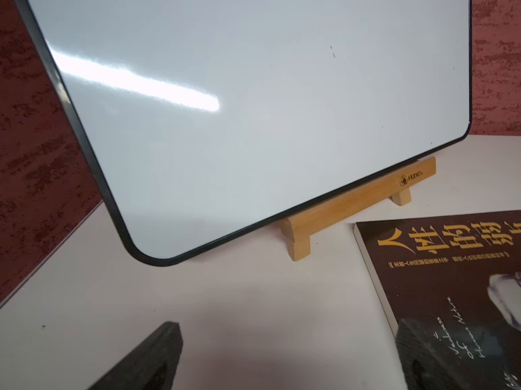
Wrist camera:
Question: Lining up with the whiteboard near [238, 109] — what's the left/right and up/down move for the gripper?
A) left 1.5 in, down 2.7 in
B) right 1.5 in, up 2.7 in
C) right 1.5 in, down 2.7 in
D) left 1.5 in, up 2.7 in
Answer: D

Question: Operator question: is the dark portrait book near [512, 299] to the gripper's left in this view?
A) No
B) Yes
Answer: A

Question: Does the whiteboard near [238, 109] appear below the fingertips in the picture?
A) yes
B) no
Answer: B

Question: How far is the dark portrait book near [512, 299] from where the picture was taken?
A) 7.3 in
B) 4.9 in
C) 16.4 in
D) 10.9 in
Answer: A

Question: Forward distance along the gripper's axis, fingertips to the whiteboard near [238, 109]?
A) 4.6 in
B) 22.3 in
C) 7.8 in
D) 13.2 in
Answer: A

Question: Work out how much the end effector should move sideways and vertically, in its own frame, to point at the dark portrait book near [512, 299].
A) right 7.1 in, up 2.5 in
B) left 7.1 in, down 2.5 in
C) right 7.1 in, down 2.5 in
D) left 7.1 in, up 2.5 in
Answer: C

